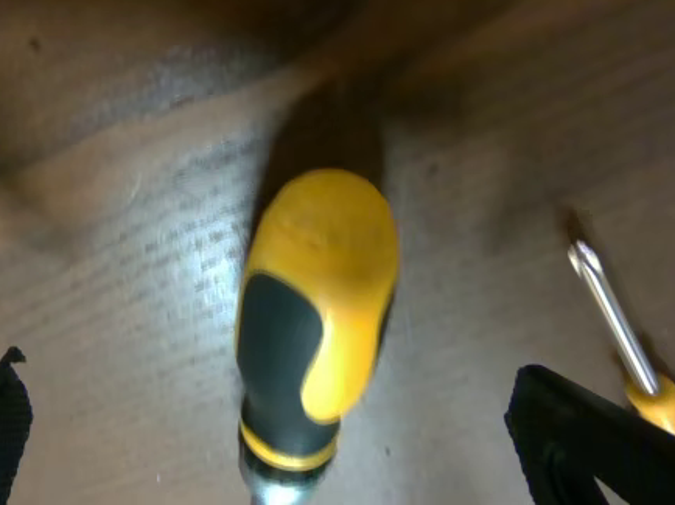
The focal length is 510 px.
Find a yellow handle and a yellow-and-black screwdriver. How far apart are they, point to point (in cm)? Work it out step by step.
Yellow handle: at (661, 409), depth: about 12.1 cm
Yellow-and-black screwdriver: at (319, 280), depth: about 8.4 cm
Difference in the image plane: about 9.4 cm
Depth difference = 12.1 - 8.4 = 3.7 cm
Straight-line distance = sqrt(difference in the image plane^2 + depth difference^2) = sqrt(9.4^2 + 3.7^2) = 10.1 cm
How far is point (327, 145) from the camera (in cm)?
10.3
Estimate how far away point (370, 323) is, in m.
0.088
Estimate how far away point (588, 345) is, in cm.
12.8
